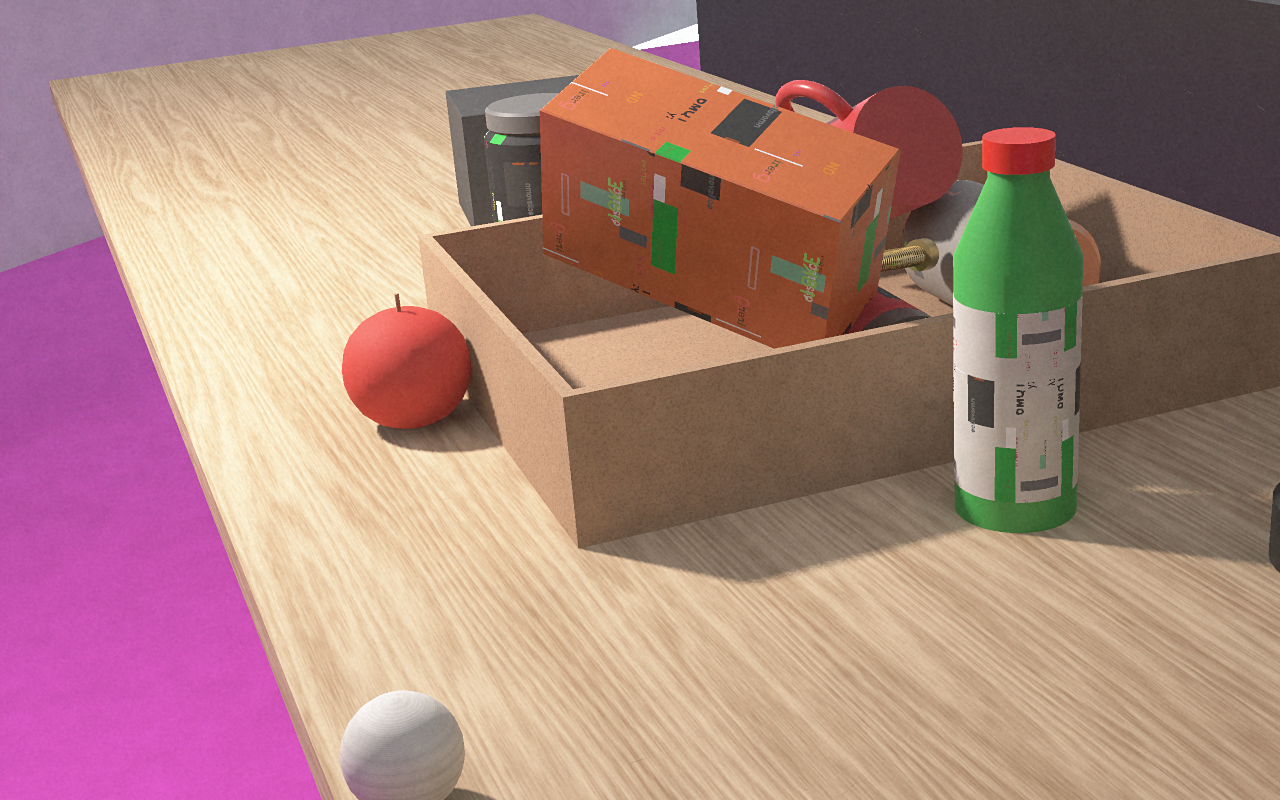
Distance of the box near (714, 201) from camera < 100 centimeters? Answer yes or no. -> yes
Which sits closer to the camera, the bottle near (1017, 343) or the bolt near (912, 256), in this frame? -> bottle
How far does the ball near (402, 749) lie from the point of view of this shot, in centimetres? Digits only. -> 53.8
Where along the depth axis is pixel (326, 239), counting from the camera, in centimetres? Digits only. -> 126.5
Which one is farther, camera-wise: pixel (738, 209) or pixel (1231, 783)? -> pixel (738, 209)
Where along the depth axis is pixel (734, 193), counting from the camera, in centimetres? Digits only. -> 77.1
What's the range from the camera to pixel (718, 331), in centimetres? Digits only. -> 98.8
